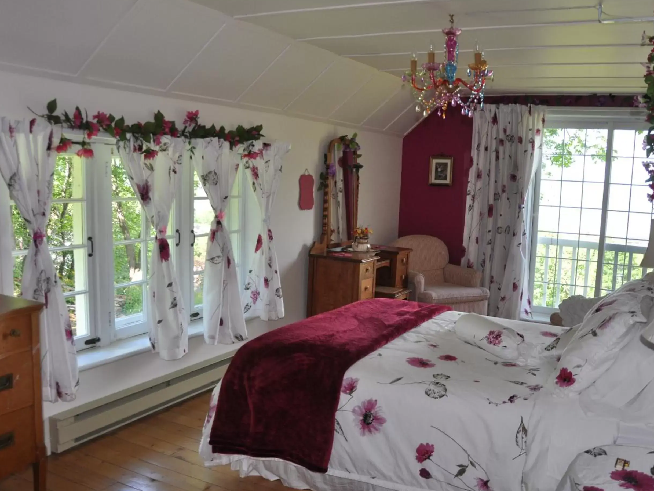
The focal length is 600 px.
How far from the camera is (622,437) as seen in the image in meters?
2.27

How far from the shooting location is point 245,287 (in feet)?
15.5

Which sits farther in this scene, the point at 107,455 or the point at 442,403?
the point at 107,455

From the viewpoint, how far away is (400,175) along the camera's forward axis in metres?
6.71

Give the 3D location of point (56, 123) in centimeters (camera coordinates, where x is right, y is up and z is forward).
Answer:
(-138, 62, 314)

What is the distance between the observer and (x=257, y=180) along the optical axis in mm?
4484

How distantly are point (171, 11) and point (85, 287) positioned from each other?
1633 mm

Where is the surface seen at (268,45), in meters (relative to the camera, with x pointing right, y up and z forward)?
(-0.37, 1.27, 3.84)

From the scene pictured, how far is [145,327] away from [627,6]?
3.37m

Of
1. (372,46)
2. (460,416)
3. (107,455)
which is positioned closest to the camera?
(460,416)

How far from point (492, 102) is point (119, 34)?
4.05 meters

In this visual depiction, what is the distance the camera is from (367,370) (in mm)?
2799

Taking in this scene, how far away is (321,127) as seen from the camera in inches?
209

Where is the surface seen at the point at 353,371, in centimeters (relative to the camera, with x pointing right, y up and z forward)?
(12, -59, 280)

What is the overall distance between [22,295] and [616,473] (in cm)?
274

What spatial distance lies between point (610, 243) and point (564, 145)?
3.54ft

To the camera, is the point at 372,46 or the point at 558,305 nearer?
the point at 372,46

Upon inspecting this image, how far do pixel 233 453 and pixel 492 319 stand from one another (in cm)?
169

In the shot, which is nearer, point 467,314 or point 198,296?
point 467,314

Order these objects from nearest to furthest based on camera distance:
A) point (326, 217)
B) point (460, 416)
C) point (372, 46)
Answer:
point (460, 416) < point (372, 46) < point (326, 217)

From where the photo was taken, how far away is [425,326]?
3555mm

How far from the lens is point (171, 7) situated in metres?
3.12

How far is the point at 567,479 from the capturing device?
1995 mm
